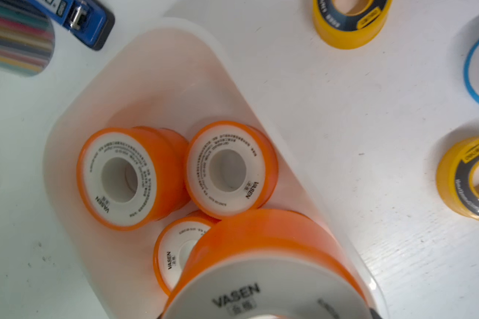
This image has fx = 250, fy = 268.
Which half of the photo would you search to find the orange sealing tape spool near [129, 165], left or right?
left
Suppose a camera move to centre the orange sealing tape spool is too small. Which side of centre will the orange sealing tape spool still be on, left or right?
left
